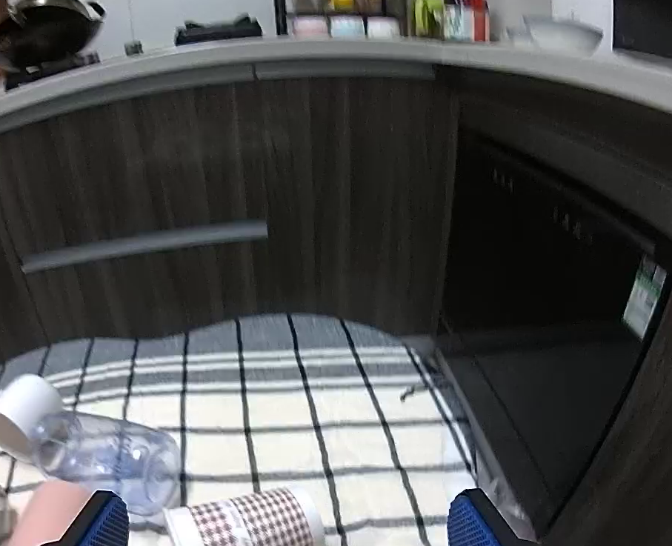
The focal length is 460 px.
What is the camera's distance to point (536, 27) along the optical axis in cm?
69.9

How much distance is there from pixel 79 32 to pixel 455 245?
3.458 feet

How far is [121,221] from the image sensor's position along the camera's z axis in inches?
35.79

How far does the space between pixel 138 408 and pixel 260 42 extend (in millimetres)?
694

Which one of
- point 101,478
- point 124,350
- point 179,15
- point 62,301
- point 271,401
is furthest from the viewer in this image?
point 179,15

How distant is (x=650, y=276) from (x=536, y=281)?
259mm

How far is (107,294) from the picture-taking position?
0.973 m

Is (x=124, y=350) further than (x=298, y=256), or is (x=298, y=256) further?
(x=298, y=256)

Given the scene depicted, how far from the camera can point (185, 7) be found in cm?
119.1

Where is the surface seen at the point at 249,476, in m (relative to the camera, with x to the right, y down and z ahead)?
(-0.069, 0.164, 0.338)

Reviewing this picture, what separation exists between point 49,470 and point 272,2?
1383mm

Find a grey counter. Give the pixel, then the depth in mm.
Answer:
[356, 64], 852 mm

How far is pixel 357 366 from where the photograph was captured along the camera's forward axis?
18.32 inches

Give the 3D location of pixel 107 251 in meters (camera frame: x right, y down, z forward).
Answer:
(-0.500, -0.066, 0.927)

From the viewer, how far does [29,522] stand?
0.219 meters

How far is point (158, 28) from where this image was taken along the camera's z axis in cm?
120.4

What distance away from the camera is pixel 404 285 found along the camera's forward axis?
1.095 meters

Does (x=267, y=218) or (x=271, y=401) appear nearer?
(x=271, y=401)
